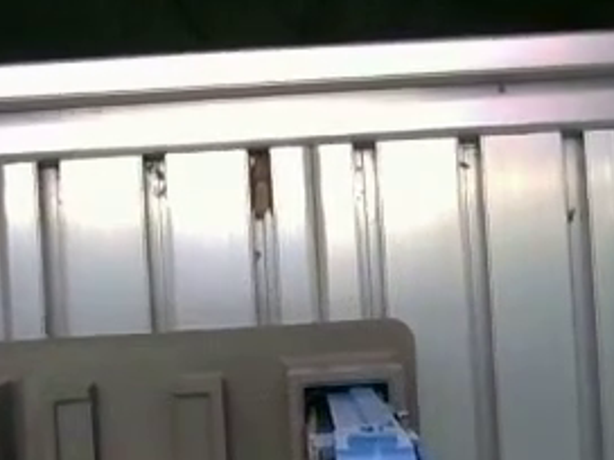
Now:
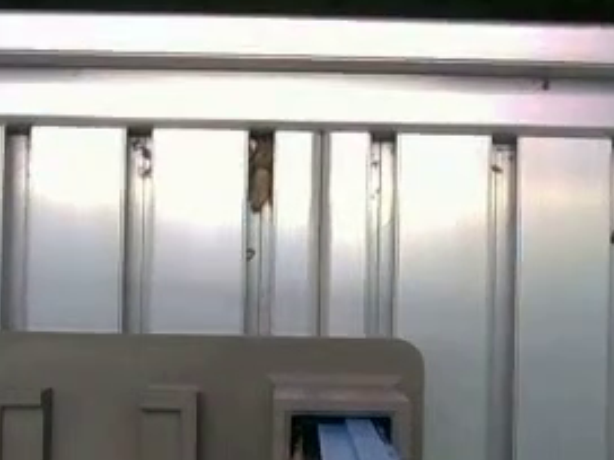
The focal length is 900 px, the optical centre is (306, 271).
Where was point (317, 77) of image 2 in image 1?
[303, 99]
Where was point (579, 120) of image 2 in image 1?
[531, 118]
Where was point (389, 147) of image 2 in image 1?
[369, 154]
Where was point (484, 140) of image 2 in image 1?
[451, 142]
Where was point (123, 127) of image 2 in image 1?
[138, 154]
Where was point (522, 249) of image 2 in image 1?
[492, 233]
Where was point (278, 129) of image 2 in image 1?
[272, 146]
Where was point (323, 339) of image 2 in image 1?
[326, 323]
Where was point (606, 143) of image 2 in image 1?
[556, 135]
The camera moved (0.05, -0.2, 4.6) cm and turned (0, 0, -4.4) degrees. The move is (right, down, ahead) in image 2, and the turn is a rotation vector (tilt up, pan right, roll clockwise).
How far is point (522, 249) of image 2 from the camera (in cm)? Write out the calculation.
Match in image 1: (492, 233)
Lens distortion: small
With the camera's turn undone = (492, 233) rotated by (0, 0, 4.4) degrees = (494, 247)
Shift in x = 494 - 522 = -28 px
Pixels from centre = 494 - 306 = 188 px
Depth = (focal length × move right - pixels from centre × move ahead) / shift = (900 × 0.05 - 188 × 4.6) / (-28) = (45 - 864.8) / (-28) = -819.8 / (-28) = 29.3 cm
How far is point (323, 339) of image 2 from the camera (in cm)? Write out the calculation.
Match in image 1: (326, 323)
Lens distortion: small
With the camera's turn undone = (326, 323) rotated by (0, 0, 4.4) degrees = (322, 324)
Shift in y = 324 - 339 = -15 px
Pixels from centre = 324 - 271 = 53 px
Depth = (focal length × move down - pixels from centre × move ahead) / shift = (900 × (-0.2) - 53 × 4.6) / (-15) = (-180 - 243.8) / (-15) = -423.8 / (-15) = 28.3 cm
